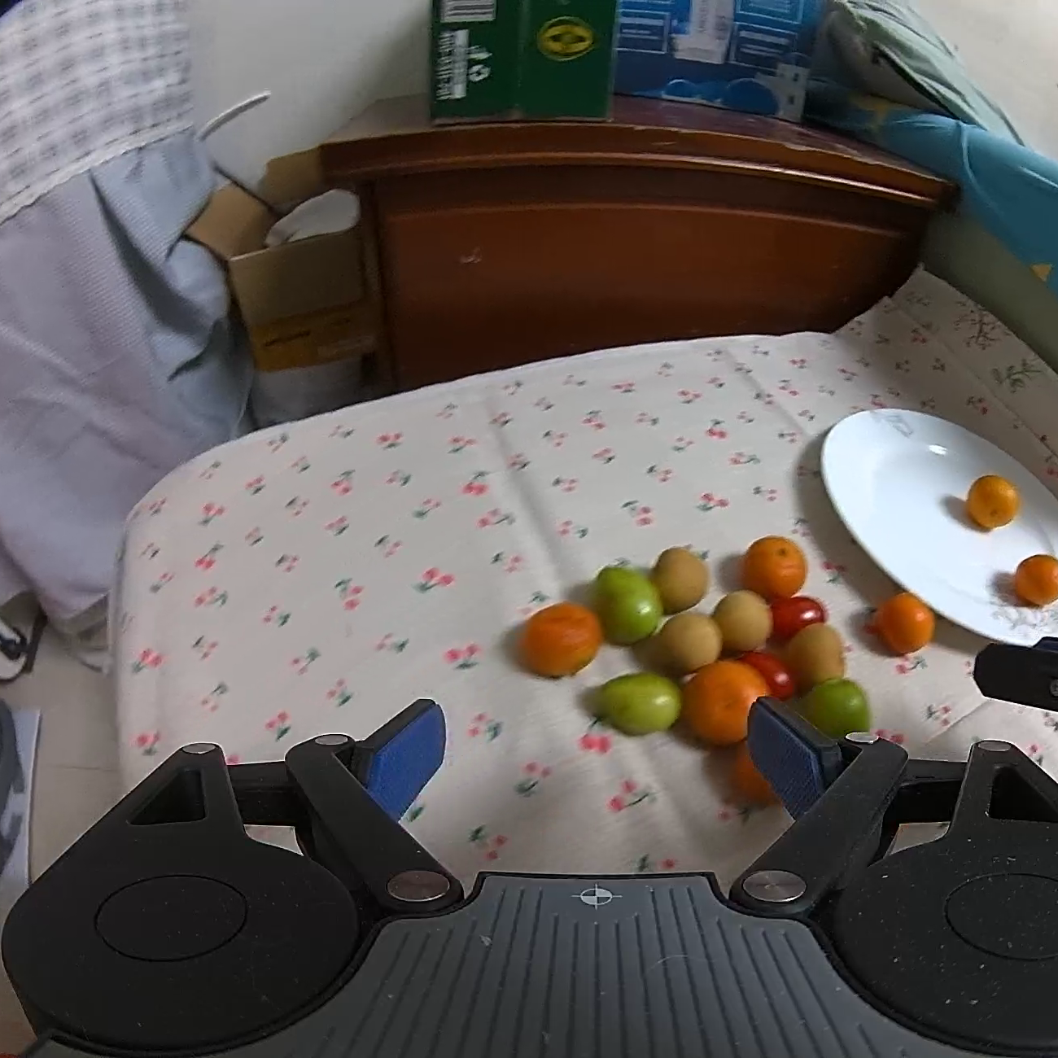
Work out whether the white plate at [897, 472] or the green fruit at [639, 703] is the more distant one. the white plate
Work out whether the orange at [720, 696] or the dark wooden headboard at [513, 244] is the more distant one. the dark wooden headboard
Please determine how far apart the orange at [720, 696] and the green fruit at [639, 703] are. 1.2 in
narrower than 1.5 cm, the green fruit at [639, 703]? no
